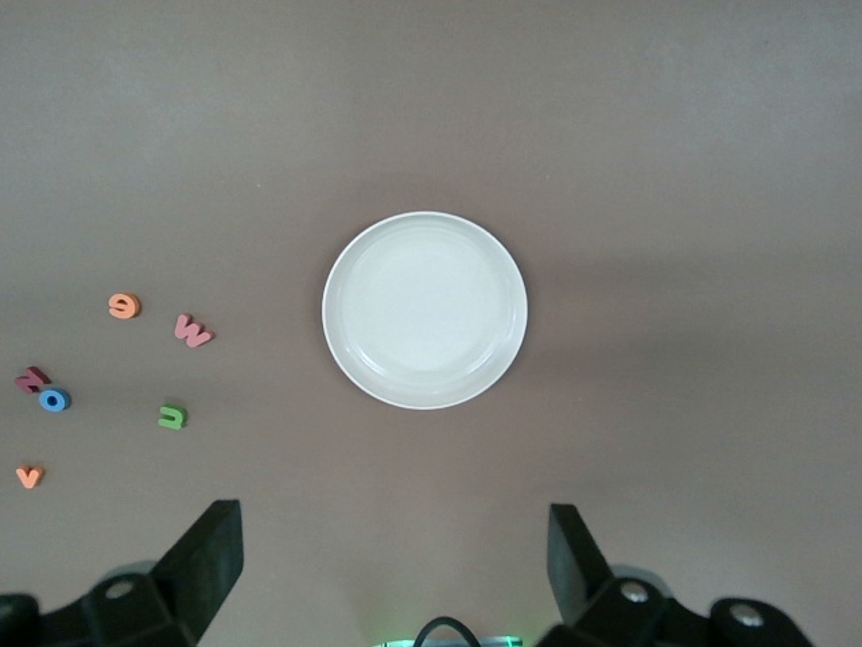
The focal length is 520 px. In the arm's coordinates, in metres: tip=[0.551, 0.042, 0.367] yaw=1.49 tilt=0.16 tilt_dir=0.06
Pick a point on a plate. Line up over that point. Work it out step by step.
Plate: pixel (423, 295)
Where the gripper would land: (411, 287)
Gap right in the image ≈ 0.013 m
Gap up in the image ≈ -0.008 m
Image right, in the arm's axes = (cos(yaw), sin(yaw)) = (cos(1.49), sin(1.49)) = (0.081, 0.997)
Image up, in the arm's axes = (-sin(yaw), cos(yaw)) = (-0.997, 0.081)
Move = gap right × image right + gap up × image up = 0.013 × (0.081, 0.997) + (-0.008) × (-0.997, 0.081) = (0.009, 0.012) m
Target = tip + move = (0.551, 0.042) + (0.009, 0.012) = (0.560, 0.054) m
Length of the move = √(0.009² + 0.012²) = 0.015 m
Lined up before moving (within 0.02 m)? 0.015 < 0.02, so yes
